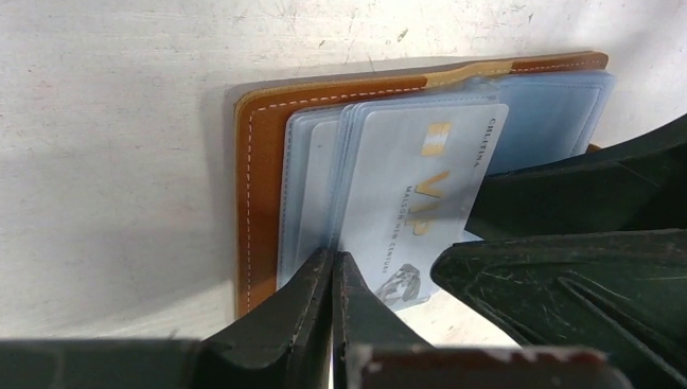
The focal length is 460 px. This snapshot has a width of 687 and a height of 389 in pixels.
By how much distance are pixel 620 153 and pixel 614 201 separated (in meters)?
0.02

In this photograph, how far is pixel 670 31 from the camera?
21.0 centimetres

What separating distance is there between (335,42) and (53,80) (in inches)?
2.61

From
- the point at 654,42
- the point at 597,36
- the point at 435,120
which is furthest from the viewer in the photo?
the point at 654,42

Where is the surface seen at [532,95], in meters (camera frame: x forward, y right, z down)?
(0.165, 0.068, -0.035)

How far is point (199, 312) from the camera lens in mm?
147

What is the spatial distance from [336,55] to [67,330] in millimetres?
105

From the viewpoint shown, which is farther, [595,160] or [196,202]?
[595,160]

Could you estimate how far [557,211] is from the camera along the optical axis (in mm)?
168

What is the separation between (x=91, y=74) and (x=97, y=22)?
0.01 m

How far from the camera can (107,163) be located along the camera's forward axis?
0.11 meters

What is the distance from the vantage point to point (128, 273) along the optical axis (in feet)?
0.41

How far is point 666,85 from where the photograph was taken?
0.24 metres

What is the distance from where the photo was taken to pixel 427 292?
0.621ft

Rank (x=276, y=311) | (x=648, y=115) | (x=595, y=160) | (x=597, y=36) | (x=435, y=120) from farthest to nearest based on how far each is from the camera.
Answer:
1. (x=648, y=115)
2. (x=597, y=36)
3. (x=595, y=160)
4. (x=435, y=120)
5. (x=276, y=311)

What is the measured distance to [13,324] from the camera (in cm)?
11.5

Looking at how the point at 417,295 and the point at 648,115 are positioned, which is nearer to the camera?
the point at 417,295

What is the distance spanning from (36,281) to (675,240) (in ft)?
0.53

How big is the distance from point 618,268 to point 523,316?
30mm

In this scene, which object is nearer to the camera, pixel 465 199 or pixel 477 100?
pixel 477 100

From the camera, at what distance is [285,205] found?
0.13 metres

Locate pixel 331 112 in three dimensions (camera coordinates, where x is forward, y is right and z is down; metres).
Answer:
(0.124, -0.003, -0.022)

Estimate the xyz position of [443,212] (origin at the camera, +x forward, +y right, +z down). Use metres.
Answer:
(0.164, 0.036, 0.007)
